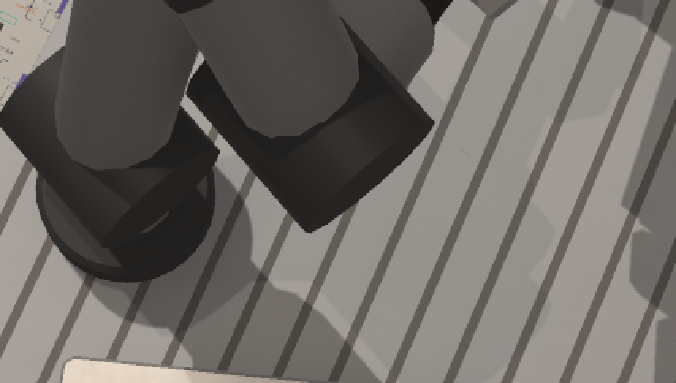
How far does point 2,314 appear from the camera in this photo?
3.798 ft

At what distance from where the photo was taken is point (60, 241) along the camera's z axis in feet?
3.72

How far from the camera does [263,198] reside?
117.8cm

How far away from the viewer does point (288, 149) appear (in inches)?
34.64

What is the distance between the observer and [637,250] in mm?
1180
